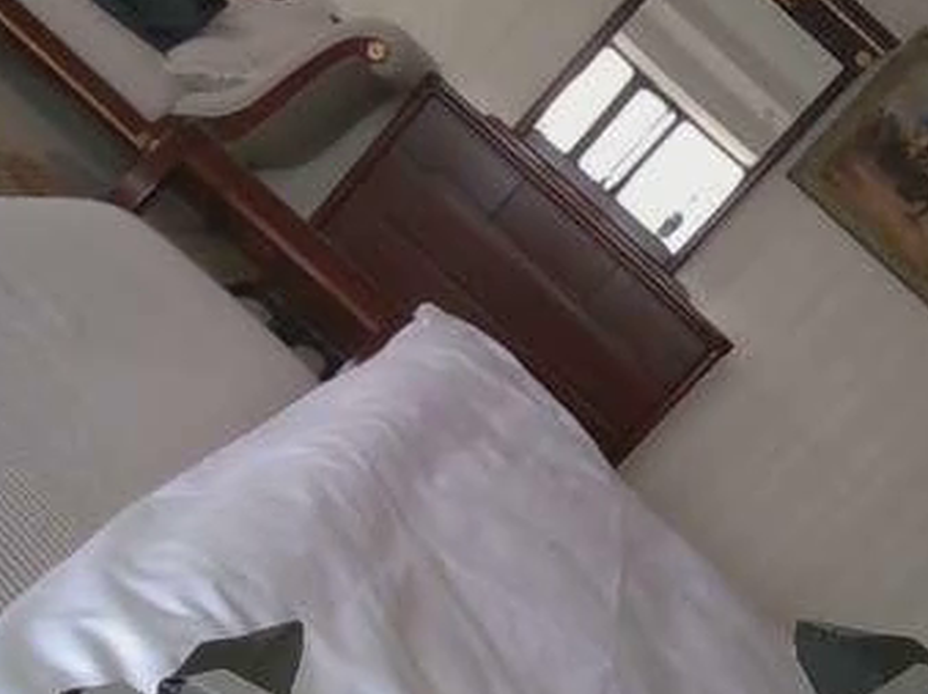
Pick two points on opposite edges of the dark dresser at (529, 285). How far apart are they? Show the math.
Real size ≈ 112.4 cm
Edge pixels: (372, 151), (671, 405)
Size in pixels = √((671 − 372)² + (405 − 151)²) = 392 px
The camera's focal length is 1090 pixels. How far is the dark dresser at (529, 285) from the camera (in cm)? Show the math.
Distance from the camera = focal length × real size ÷ size in pixels = 1090 × 112.4 ÷ 392 = 312.5 cm
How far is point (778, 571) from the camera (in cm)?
366.3
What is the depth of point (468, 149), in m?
3.06
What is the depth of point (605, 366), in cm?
312.8
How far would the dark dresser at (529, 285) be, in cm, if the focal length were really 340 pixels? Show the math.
Distance from the camera = focal length × real size ÷ size in pixels = 340 × 112.4 ÷ 392 = 97.5 cm
